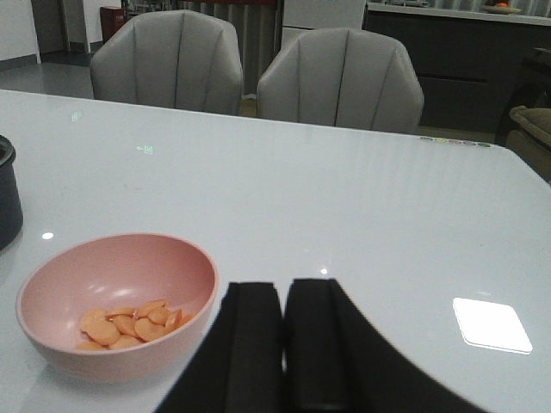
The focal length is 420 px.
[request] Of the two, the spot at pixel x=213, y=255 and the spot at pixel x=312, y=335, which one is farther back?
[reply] the spot at pixel x=213, y=255
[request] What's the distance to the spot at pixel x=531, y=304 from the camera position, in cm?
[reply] 41.3 centimetres
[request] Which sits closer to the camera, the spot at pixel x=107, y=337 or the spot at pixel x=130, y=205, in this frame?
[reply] the spot at pixel x=107, y=337
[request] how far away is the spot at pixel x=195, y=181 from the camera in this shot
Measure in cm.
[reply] 60.7 centimetres
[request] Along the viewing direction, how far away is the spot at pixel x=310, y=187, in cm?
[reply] 61.9 centimetres
